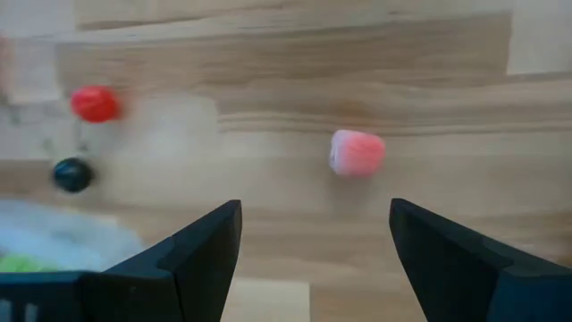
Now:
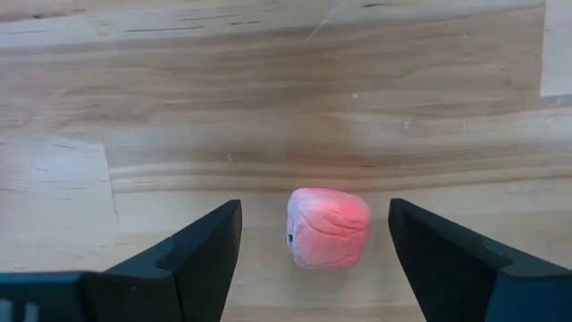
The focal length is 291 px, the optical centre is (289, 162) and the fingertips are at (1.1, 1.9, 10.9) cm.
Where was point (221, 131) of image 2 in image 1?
[292, 92]
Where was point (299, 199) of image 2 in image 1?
[339, 137]
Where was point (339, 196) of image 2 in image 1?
[365, 136]
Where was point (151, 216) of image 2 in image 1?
[245, 147]
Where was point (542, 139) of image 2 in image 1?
[509, 104]
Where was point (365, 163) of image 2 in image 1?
[385, 116]
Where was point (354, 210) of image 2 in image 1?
[375, 145]
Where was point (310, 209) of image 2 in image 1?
[346, 143]
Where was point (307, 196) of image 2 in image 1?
[344, 135]
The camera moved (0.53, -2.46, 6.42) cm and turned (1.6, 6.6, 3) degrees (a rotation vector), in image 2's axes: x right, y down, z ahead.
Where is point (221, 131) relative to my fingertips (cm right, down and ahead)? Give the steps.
Match in image 1: (292, 92)
Lens distortion: small
Without the rotation = (292, 92) rotated by (-1.6, -6.6, -3) degrees = (255, 101)
Disparity in x = 255 - 221 = 34 px
Pixels from centre = 255 - 289 = -34 px
Depth = (focal length * move right - pixels from centre * move ahead) / disparity = (291 * 0.53 - (-34) * 6.42) / 34 = (154.23 - (-218.28)) / 34 = 372.51 / 34 = 11.0 cm
Right of the camera = (x - centre x) * depth / focal length = (221 - 289) * 11.0 / 291 = -2.6 cm
Down from the camera = (y - centre y) * depth / focal length = (131 - 162) * 11.0 / 291 = -1.2 cm
Offset = (right, down, depth) - fingertips = (-2.6, -1.2, 11.0) - (1.1, 1.9, 10.9) = (-3.7, -3.1, 0.1) cm
Between the fingers? no
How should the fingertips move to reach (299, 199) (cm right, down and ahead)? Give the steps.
Match in image 1: (339, 137)
Lens distortion: small
Without the rotation = (339, 137) rotated by (-1.6, -6.6, -3) degrees = (304, 144)
Disparity in y = 144 - 199 = -55 px
Pixels from centre = 144 - 162 = -18 px
Depth = (focal length * move down - pixels from centre * move ahead) / disparity = (291 * (-2.46) - (-18) * 6.42) / (-55) = (-715.86 - (-115.56)) / (-55) = -600.3 / (-55) = 10.9 cm
Right of the camera = (x - centre x) * depth / focal length = (299 - 289) * 10.9 / 291 = 0.4 cm
Down from the camera = (y - centre y) * depth / focal length = (199 - 162) * 10.9 / 291 = 1.4 cm
Offset = (right, down, depth) - fingertips = (0.4, 1.4, 10.9) - (1.1, 1.9, 10.9) = (-0.7, -0.5, 0.0) cm
Between the fingers? yes
